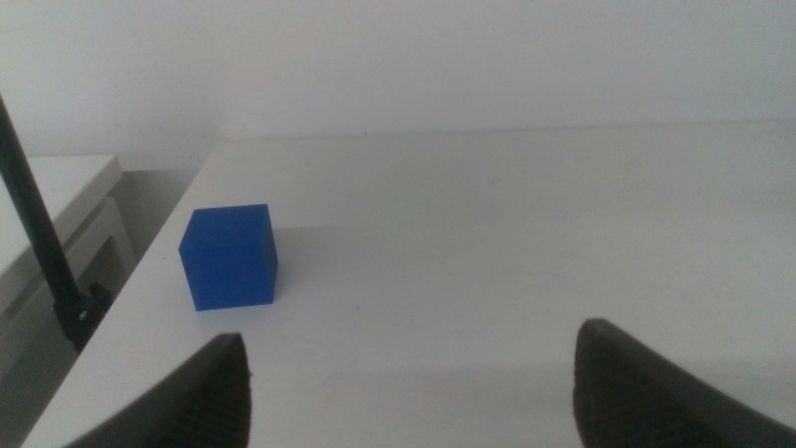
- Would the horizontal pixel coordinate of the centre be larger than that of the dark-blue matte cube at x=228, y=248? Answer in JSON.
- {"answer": "yes"}
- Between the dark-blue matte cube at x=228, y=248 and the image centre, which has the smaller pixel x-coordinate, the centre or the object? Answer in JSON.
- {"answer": "the object"}
